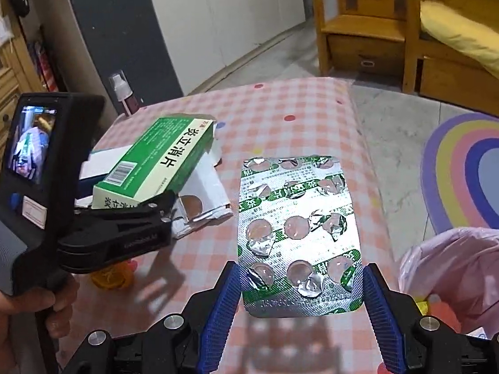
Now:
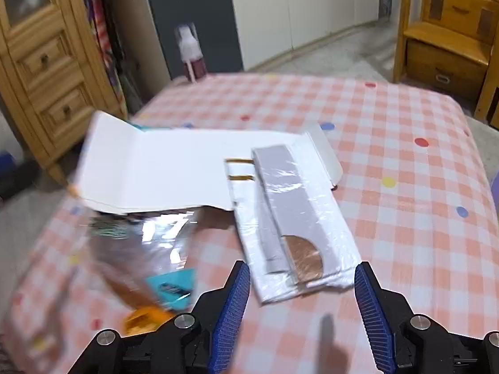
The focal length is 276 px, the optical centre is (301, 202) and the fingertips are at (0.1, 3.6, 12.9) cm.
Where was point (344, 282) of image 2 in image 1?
[216, 215]
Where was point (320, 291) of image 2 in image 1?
[205, 226]
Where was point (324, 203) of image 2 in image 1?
[206, 173]
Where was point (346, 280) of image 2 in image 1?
[217, 214]
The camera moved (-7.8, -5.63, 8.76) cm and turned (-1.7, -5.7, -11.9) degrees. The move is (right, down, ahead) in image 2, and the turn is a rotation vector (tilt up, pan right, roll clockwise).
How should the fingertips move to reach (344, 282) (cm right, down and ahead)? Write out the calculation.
In image 1: (216, 215)
Lens distortion: small
With the camera's turn undone = (216, 215) rotated by (1.7, 5.7, 11.9) degrees = (245, 192)
Parallax in x = 245 - 344 = -99 px
Pixels from centre = 245 - 301 = -56 px
Depth = (focal length * move right - pixels from centre * move ahead) / parallax = (276 * (-7.8) - (-56) * 8.76) / (-99) = (-2152.8 - (-490.56)) / (-99) = -1662.24 / (-99) = 16.8 cm
Right of the camera ≈ 2.7 cm
Down from the camera ≈ 5.1 cm
From the fingertips = (right, down, depth) - fingertips = (2.7, 5.1, 16.8) - (0.1, 3.6, 12.9) = (2.6, 1.5, 3.9) cm
Would closing now pinch that exact spot? no
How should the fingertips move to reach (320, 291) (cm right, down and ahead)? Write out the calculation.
In image 1: (205, 226)
Lens distortion: small
With the camera's turn undone = (205, 226) rotated by (1.7, 5.7, 11.9) degrees = (233, 200)
Parallax in y = 200 - 291 = -91 px
Pixels from centre = 200 - 202 = -2 px
Depth = (focal length * move down - pixels from centre * move ahead) / parallax = (276 * (-5.63) - (-2) * 8.76) / (-91) = (-1553.88 - (-17.52)) / (-91) = -1536.36 / (-91) = 16.9 cm
Right of the camera ≈ 1.2 cm
Down from the camera ≈ 5.7 cm
From the fingertips = (right, down, depth) - fingertips = (1.2, 5.7, 16.9) - (0.1, 3.6, 12.9) = (1.1, 2.1, 4.0) cm
Would closing now pinch that exact spot? no
